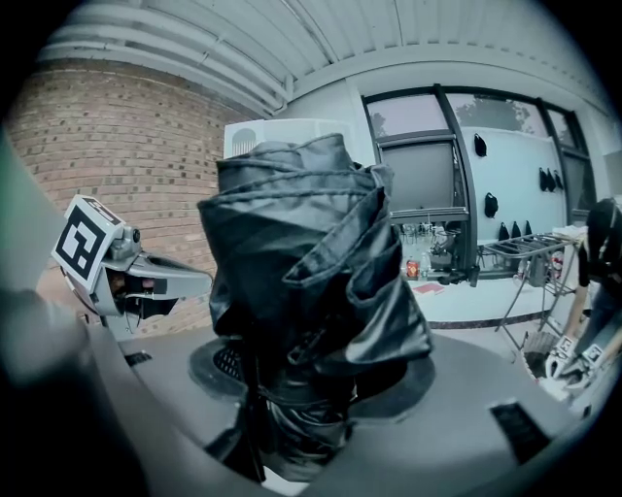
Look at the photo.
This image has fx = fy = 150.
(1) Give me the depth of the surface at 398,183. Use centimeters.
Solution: The camera is 134.6 centimeters from the surface at 398,183.
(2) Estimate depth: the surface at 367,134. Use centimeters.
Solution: About 110.1 centimeters from the camera.
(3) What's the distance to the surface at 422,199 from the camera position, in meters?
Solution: Maybe 1.262 meters.
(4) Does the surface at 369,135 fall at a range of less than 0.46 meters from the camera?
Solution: no
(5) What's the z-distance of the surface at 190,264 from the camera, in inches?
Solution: It's roughly 34.7 inches from the lens.
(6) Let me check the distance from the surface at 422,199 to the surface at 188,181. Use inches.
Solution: I get 82.3 inches.
